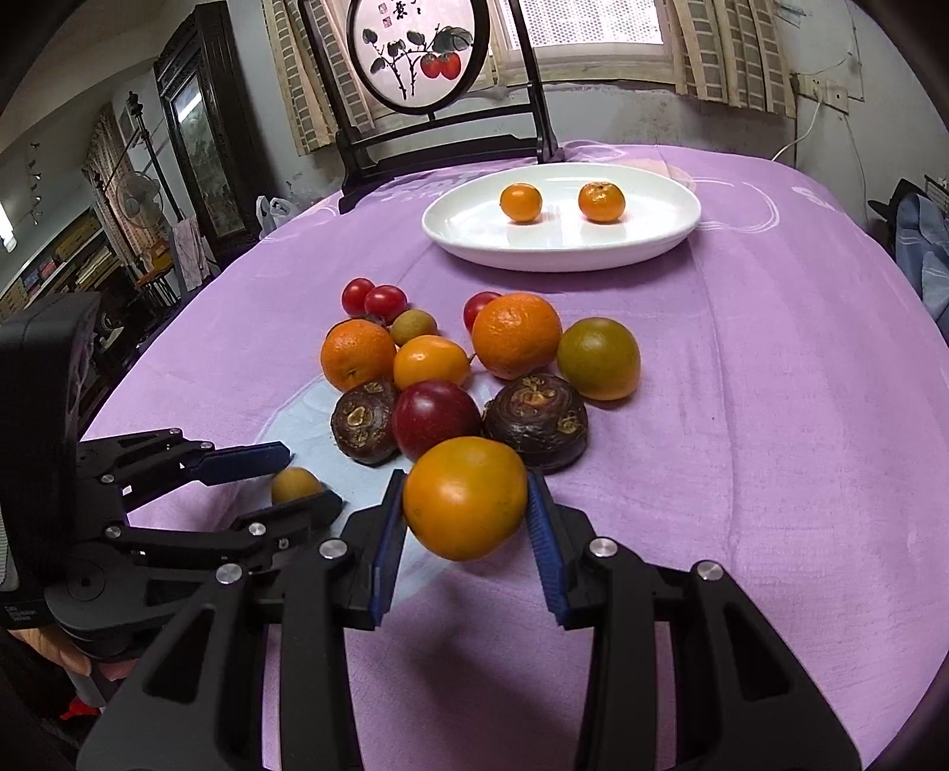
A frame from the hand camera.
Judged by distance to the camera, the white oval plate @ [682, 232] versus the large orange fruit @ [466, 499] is farther.
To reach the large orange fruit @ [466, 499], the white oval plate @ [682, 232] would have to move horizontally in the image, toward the left.
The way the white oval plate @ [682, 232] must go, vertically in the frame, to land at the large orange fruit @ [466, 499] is down.
